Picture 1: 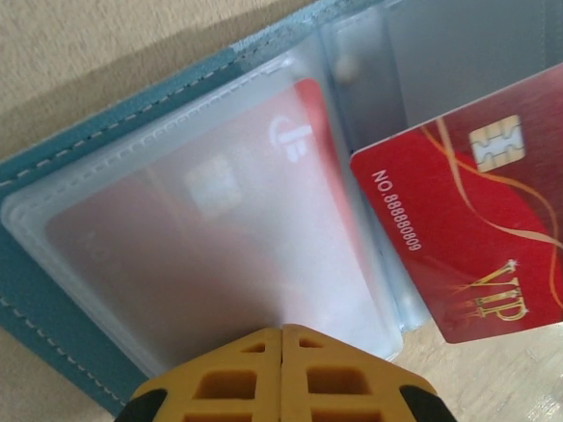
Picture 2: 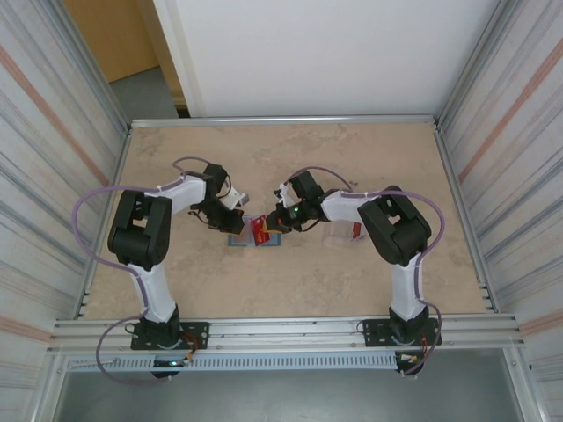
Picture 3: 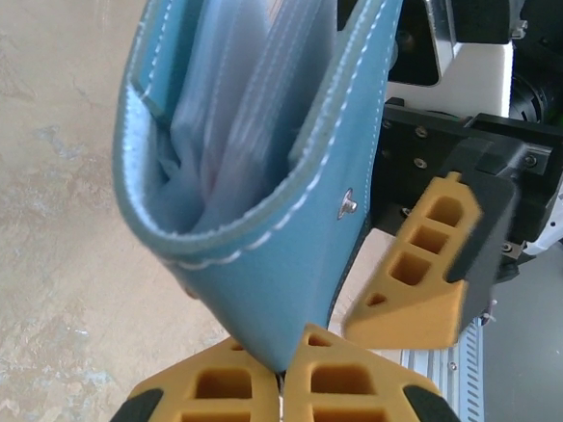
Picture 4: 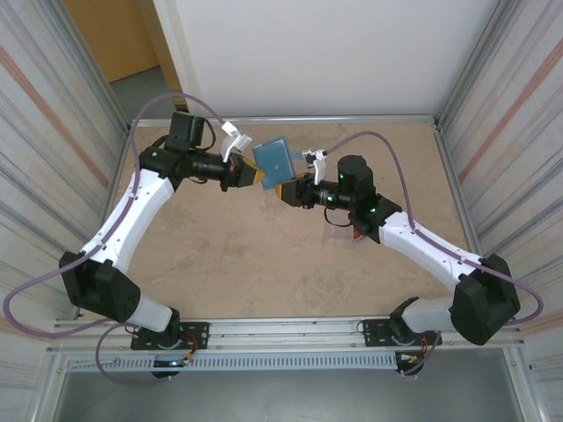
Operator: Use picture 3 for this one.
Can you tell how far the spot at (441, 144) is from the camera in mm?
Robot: ~152 millimetres
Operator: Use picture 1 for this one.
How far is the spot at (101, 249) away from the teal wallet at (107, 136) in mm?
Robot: ~20 millimetres
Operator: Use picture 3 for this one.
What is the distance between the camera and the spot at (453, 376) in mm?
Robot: ~495 millimetres
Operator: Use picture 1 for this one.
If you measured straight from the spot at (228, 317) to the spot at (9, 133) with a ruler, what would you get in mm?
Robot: ~55 millimetres
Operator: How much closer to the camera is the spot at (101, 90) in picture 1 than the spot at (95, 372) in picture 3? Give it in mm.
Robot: 263 millimetres
